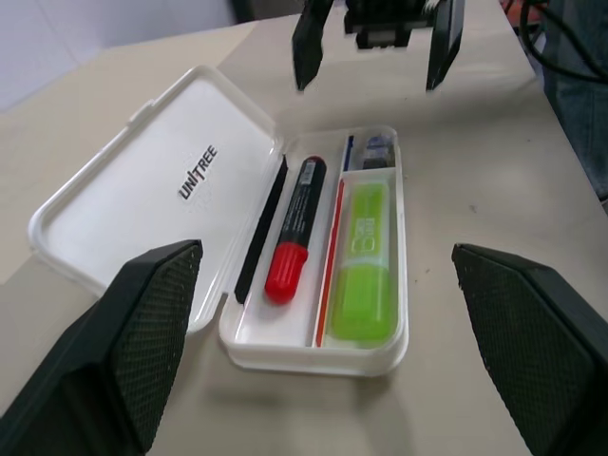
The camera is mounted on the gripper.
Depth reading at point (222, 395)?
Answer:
16.7 centimeters, roughly.
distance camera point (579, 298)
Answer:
Depth: 6.7 centimeters.
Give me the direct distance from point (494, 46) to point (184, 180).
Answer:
About 35.1 centimeters.
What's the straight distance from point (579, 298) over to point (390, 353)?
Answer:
The distance is about 10.0 centimeters.
